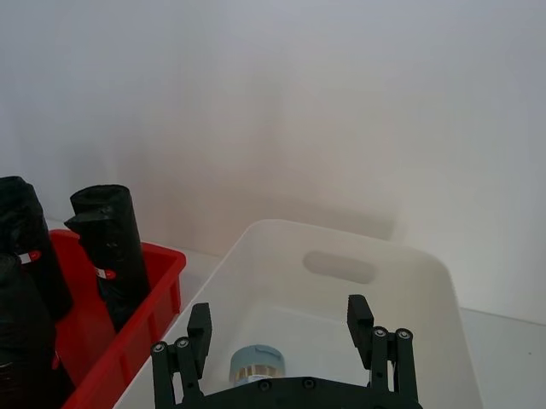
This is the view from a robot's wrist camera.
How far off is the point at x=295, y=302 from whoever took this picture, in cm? 38.7
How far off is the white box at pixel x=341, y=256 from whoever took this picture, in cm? 35.4
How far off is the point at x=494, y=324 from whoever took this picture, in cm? 40.2
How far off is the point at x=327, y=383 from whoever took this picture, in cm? 11.2
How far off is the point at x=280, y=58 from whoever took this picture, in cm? 33.9
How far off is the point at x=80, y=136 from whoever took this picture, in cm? 45.0
